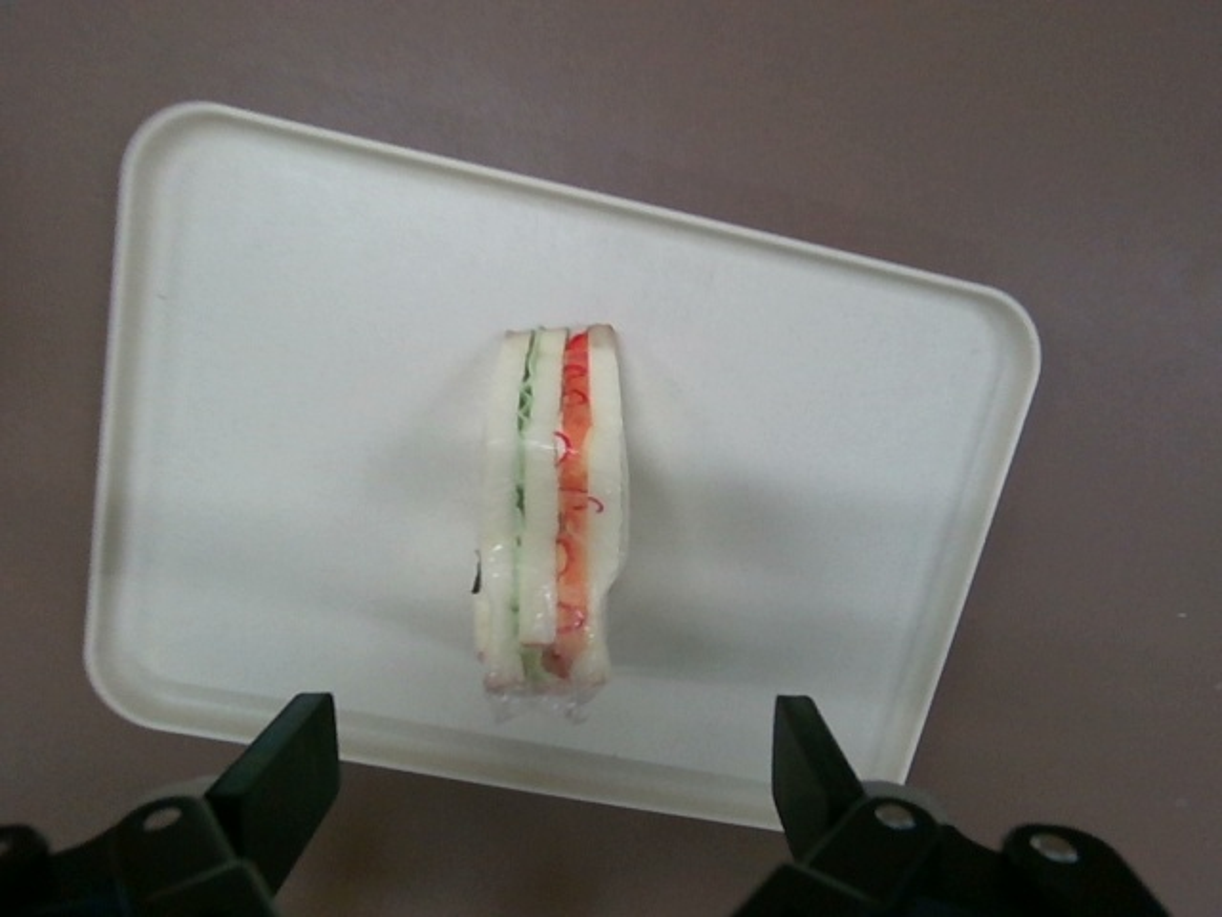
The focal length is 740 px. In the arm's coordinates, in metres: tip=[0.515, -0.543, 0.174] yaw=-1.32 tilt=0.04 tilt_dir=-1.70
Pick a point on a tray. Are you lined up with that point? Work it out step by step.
Tray: at (319, 285)
Going straight down, the gripper lands at: (567, 589)
Offset right in the image: about -0.101 m
Offset up in the image: about 0.101 m
Image right, in the arm's axes = (cos(yaw), sin(yaw)) = (cos(-1.32), sin(-1.32)) = (0.248, -0.969)
Image up, in the arm's axes = (-sin(yaw), cos(yaw)) = (0.969, 0.248)
Move = offset right * image right + offset up * image up = -0.101 * (0.248, -0.969) + 0.101 * (0.969, 0.248) = (0.073, 0.123) m
Target = tip + move = (0.515, -0.543) + (0.073, 0.123) = (0.588, -0.420) m
Distance to move = sqrt(0.073^2 + 0.123^2) = 0.143 m
Lined up (within 0.02 m)? 0.143 >= 0.02, so no
